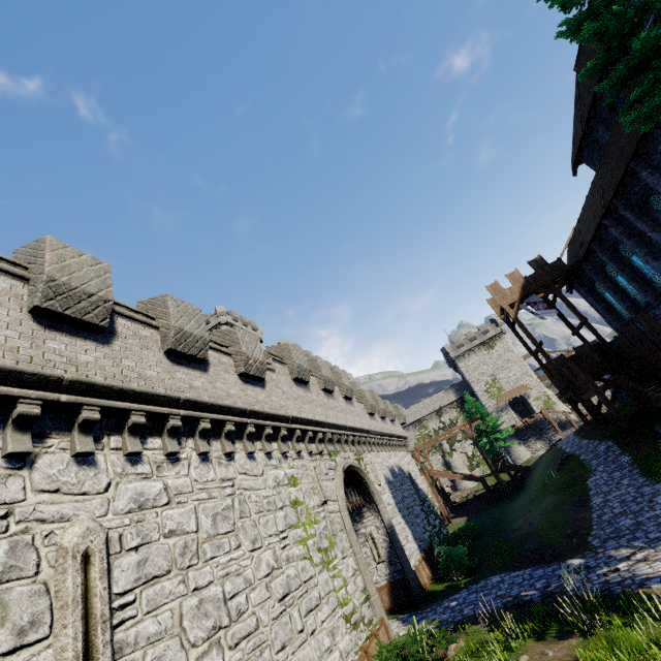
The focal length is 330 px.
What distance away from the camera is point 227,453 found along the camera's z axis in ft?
31.1

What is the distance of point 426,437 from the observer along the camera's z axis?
6234cm

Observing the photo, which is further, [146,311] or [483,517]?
[483,517]

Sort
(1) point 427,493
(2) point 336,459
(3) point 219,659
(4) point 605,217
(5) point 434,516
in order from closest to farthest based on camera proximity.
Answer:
1. (3) point 219,659
2. (2) point 336,459
3. (4) point 605,217
4. (5) point 434,516
5. (1) point 427,493

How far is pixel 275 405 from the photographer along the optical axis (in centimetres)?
1253

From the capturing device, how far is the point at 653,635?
6.39 metres

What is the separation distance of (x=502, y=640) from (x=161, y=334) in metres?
12.8

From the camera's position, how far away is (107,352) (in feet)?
23.9

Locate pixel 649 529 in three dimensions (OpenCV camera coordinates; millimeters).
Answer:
(11298, 7050, 11719)

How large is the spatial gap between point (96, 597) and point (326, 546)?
784cm

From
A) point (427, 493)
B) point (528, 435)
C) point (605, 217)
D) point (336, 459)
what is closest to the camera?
point (336, 459)

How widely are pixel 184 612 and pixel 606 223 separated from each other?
28768 millimetres

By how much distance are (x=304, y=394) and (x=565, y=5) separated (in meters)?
18.5

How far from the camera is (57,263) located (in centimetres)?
672

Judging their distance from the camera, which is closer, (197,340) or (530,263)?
(197,340)

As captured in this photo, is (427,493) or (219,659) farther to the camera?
(427,493)

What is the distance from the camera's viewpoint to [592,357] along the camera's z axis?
24797 millimetres

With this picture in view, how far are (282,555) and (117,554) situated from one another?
489cm

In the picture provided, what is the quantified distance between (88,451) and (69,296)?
122 inches

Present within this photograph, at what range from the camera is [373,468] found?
63.6 feet

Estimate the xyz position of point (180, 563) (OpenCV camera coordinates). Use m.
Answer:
(-3.05, 4.72, 6.70)

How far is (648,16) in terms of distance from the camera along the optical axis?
16266mm

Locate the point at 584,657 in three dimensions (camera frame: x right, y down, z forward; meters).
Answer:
(5.40, 6.96, 7.04)
